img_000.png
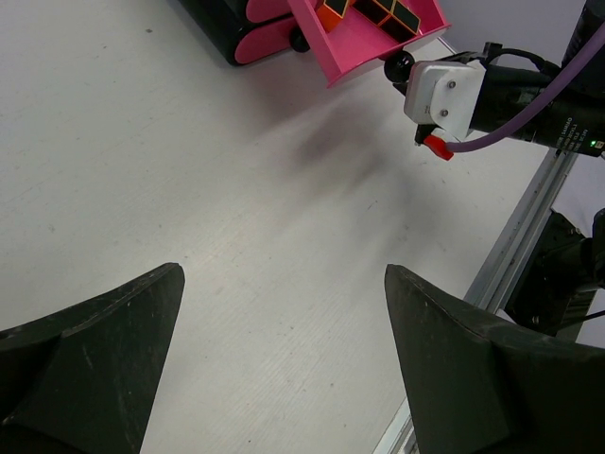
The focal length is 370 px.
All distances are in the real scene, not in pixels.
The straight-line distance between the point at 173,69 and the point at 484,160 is 438 millimeters.
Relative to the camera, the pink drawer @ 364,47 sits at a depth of 368 millimeters.
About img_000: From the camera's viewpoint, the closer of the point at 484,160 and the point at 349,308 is the point at 349,308.
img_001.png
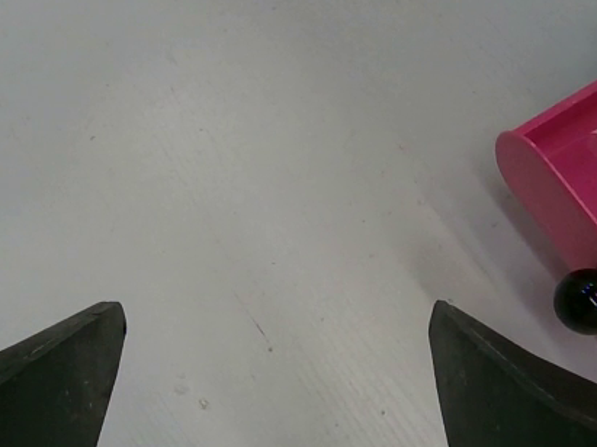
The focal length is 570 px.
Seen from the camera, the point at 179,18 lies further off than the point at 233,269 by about 73 millimeters.
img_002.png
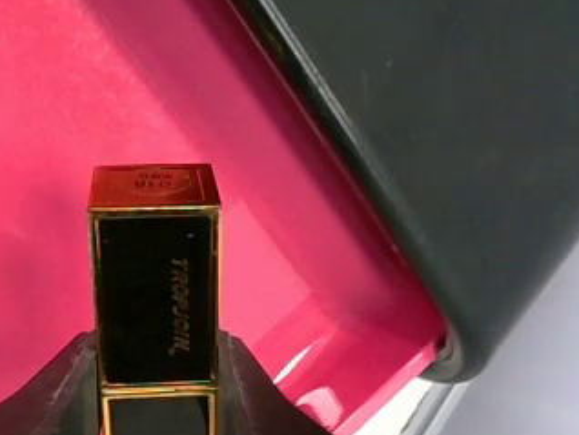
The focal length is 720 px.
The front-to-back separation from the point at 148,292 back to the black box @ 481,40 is 44 millimeters.
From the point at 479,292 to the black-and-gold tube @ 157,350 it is 84 millimeters.
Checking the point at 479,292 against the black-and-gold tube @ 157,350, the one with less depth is the black-and-gold tube @ 157,350.
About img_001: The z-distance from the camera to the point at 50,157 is 375 millimeters.
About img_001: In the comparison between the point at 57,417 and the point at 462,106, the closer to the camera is the point at 57,417.
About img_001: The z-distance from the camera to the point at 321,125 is 383 millimeters.
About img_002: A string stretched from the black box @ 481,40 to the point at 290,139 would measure 51 millimeters.
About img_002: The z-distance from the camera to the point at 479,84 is 166 millimeters.
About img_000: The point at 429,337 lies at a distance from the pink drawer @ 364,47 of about 343 millimeters.
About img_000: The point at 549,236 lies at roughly 516 millimeters from the camera.
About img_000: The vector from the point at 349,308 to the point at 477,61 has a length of 253 millimeters.
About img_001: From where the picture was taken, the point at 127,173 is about 370 millimeters away.
